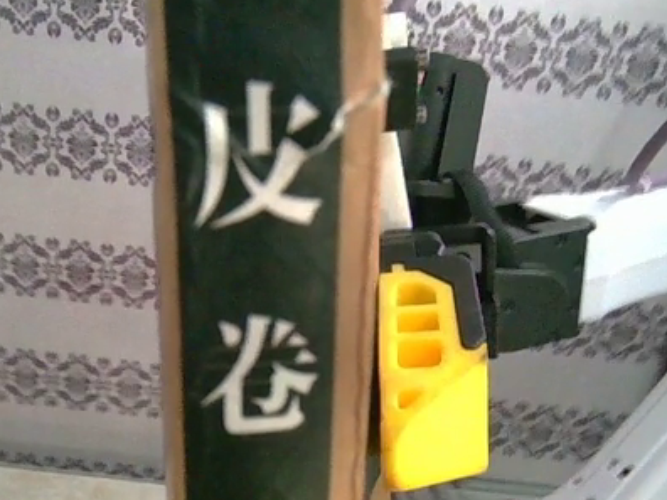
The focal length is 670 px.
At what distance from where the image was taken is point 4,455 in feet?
2.392

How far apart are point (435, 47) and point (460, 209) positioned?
0.409 metres

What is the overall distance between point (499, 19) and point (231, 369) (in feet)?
2.218

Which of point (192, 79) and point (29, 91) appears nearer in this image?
point (192, 79)

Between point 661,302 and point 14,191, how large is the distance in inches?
27.28

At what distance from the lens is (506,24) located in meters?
0.667

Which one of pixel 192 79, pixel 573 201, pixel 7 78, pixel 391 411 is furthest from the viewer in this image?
pixel 7 78

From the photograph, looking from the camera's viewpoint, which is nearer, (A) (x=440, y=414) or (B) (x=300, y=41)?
(B) (x=300, y=41)

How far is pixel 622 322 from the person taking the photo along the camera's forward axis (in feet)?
2.449

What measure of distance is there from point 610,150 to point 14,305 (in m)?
0.644

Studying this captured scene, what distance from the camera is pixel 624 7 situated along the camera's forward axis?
673 millimetres

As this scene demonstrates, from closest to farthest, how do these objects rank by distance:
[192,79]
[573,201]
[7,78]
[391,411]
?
[192,79], [391,411], [573,201], [7,78]

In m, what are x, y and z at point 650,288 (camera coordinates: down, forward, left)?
(0.021, 0.361, -0.163)

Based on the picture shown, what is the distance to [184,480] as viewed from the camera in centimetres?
4.9

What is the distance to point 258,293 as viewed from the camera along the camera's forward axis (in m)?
0.047

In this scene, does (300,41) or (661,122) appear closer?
(300,41)

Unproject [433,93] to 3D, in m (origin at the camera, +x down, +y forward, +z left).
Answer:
(-0.064, 0.287, -0.040)

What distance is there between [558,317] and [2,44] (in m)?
0.575

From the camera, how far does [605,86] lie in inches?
27.17

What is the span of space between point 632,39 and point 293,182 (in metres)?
0.721

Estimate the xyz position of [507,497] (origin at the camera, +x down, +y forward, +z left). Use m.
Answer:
(0.283, 0.757, -0.198)

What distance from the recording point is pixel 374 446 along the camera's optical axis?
0.533ft

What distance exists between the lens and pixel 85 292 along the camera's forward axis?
0.695 meters
